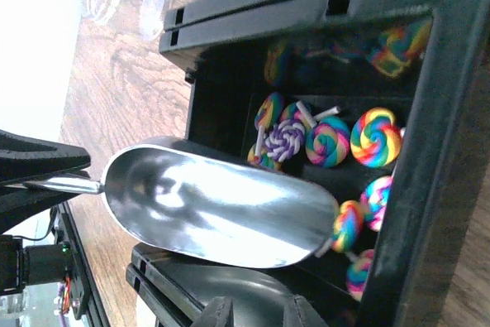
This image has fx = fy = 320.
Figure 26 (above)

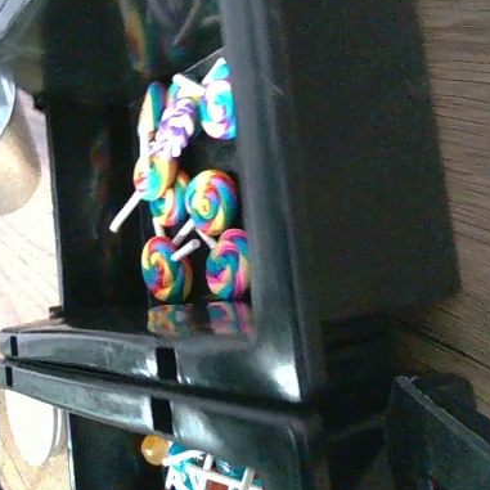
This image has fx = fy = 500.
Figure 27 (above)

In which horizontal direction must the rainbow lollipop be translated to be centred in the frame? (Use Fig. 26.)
left
